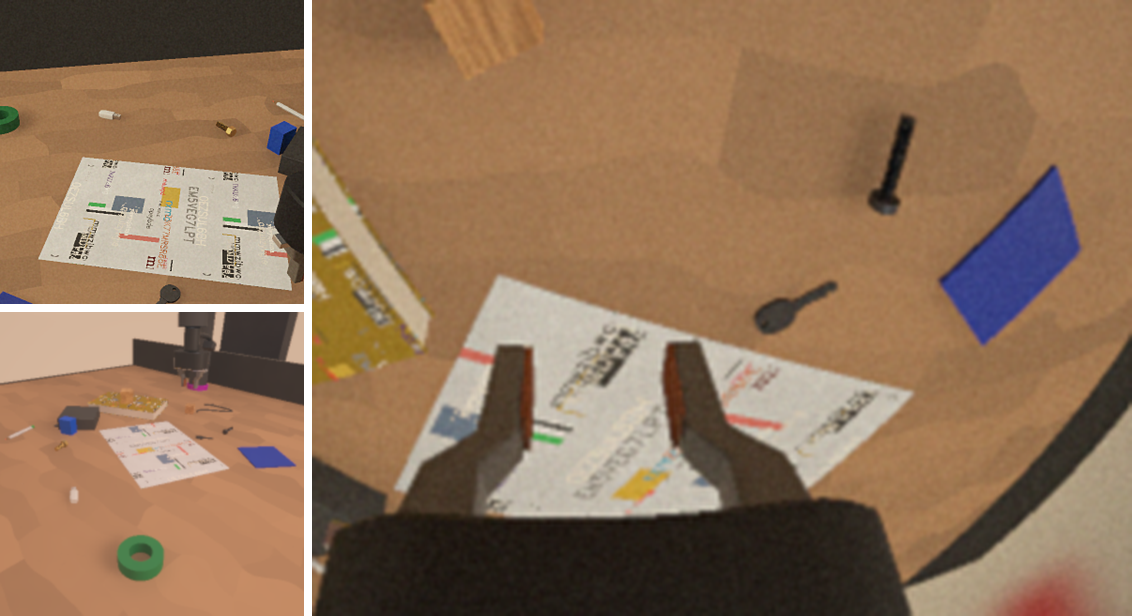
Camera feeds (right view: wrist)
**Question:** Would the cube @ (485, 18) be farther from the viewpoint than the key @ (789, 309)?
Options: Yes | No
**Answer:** No

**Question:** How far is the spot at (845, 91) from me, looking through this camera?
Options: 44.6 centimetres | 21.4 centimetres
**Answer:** 21.4 centimetres

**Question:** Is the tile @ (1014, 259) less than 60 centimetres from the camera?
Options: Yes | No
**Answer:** Yes

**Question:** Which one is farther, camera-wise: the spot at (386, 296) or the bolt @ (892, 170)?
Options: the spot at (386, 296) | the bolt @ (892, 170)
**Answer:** the bolt @ (892, 170)

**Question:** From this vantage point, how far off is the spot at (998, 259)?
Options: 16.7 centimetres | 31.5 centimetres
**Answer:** 31.5 centimetres

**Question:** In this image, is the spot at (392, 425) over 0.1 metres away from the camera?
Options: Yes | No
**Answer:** Yes

